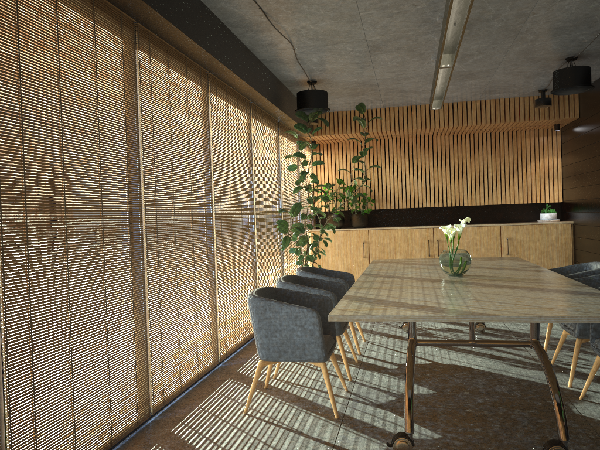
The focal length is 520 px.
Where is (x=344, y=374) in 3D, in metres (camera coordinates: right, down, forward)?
(0.43, 1.44, 5.02)

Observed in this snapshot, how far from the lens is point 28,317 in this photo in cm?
277

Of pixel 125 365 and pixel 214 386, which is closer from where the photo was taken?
pixel 125 365

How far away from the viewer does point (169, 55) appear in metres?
4.53

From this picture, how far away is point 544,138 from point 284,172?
528cm

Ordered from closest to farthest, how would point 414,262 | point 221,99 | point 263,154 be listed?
1. point 221,99
2. point 414,262
3. point 263,154

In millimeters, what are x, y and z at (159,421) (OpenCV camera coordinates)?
(-1078, 1510, 3992)

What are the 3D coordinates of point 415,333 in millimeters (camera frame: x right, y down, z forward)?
(837, 782, 3757)

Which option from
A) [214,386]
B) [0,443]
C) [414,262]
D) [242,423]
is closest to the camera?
[0,443]

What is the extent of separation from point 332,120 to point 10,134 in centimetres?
756

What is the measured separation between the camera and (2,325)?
2.60 meters

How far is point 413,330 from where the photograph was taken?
375cm

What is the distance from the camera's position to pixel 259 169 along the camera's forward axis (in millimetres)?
7137

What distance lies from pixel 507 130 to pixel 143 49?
7.91 metres

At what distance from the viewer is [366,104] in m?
9.25

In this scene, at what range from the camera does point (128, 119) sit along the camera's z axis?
3826 mm

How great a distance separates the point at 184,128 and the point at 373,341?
3350mm

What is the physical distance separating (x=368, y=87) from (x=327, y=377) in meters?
5.23

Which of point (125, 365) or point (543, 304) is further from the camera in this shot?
point (125, 365)

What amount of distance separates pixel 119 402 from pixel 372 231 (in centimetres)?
722

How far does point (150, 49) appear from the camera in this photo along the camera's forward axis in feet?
13.8

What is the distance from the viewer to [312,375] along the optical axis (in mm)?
5003
